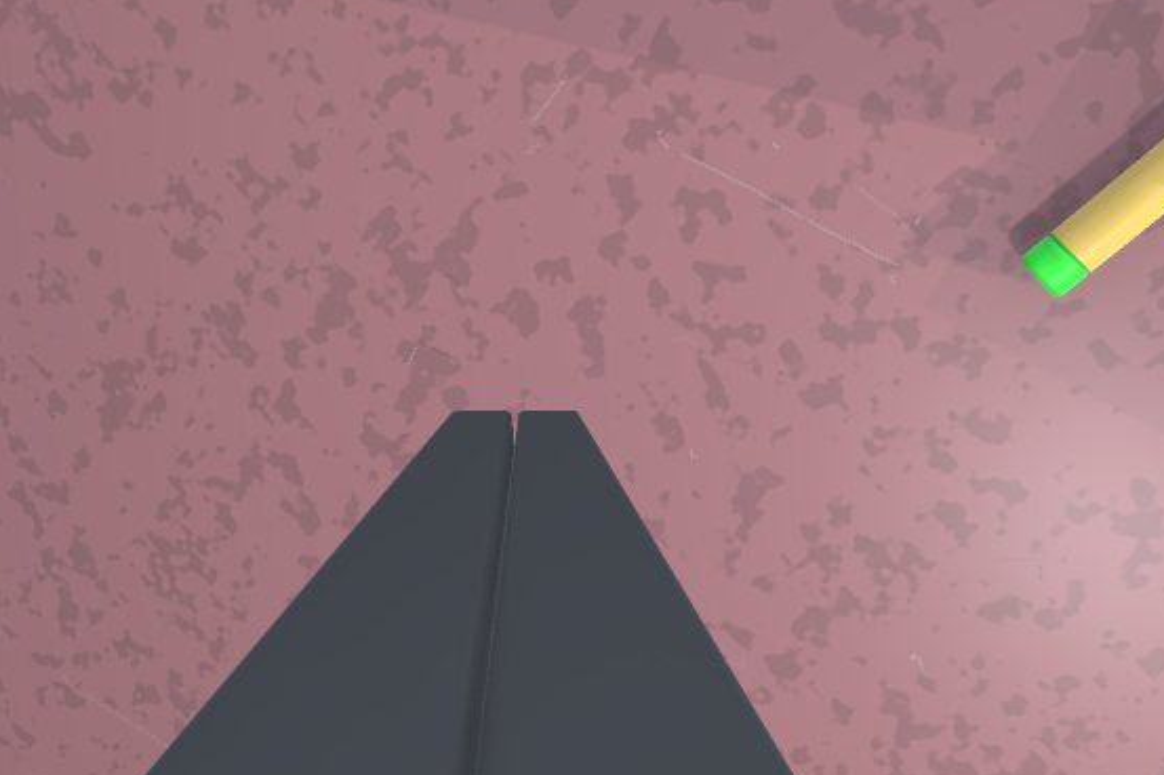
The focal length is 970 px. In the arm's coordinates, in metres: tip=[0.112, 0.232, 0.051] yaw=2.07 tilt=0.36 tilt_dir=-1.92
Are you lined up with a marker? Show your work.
Marker: pixel (1158, 180)
Spot straight below the gripper: (688, 232)
Offset right in the picture ≈ 0.111 m
Offset up in the picture ≈ 0.019 m
Picture right, in the arm's axes = (cos(yaw), sin(yaw)) = (cos(2.07), sin(2.07)) = (-0.479, 0.878)
Picture up, in the arm's axes = (-sin(yaw), cos(yaw)) = (-0.878, -0.479)
Move = offset right · picture right + offset up · picture up = 0.111 · (-0.479, 0.878) + 0.019 · (-0.878, -0.479) = (-0.070, 0.088) m
Goal = tip + move = (0.112, 0.232) + (-0.070, 0.088) = (0.042, 0.320) m
Distance to move = √((-0.070)² + 0.088²) = 0.112 m
Lined up (within 0.02 m)? 0.112 ≥ 0.02, so no
